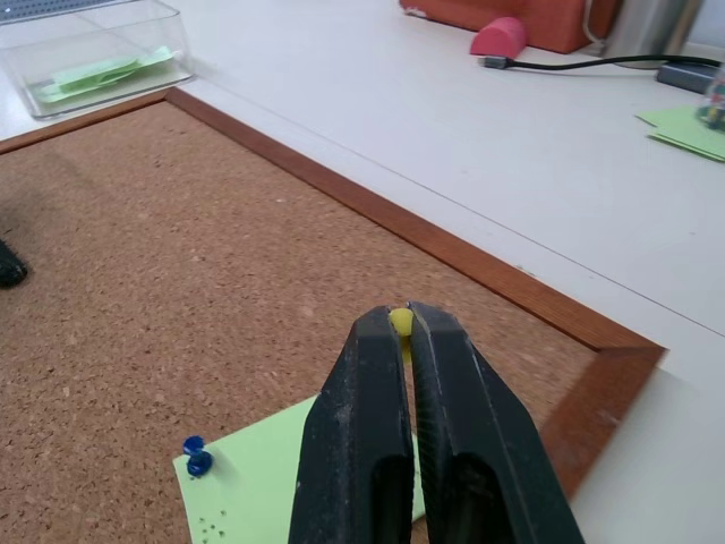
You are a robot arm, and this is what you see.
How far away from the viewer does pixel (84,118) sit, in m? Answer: Around 0.334 m.
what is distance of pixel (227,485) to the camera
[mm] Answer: Its depth is about 135 mm.
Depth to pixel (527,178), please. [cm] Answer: Close to 27.1 cm.
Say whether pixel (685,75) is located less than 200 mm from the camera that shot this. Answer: No.
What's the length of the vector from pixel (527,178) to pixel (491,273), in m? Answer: Just about 0.105 m.
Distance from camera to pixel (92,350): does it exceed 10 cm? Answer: Yes.
